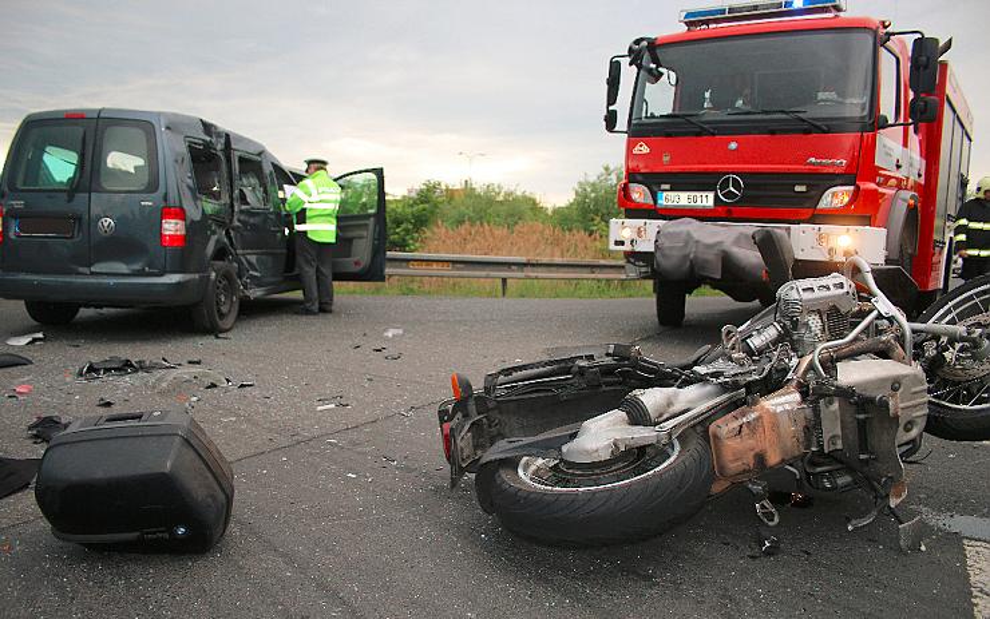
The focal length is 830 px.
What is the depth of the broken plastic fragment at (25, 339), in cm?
712.9
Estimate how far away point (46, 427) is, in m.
4.418
